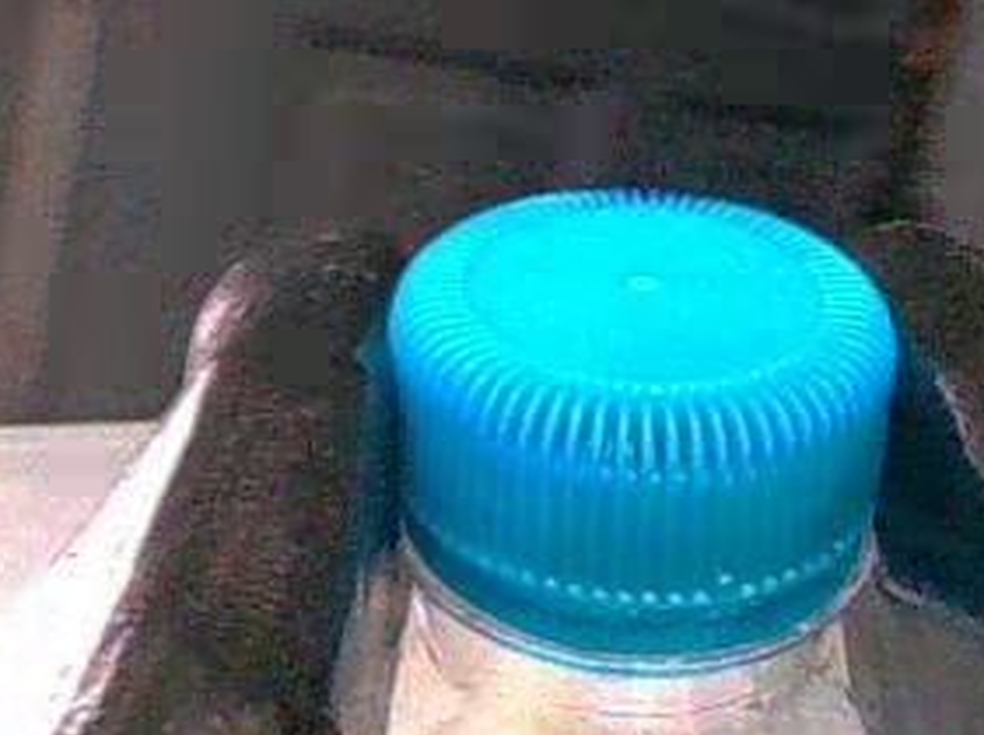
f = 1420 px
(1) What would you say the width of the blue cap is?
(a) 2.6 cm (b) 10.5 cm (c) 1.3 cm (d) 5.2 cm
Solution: a
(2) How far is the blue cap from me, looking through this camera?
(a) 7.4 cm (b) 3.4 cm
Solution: a
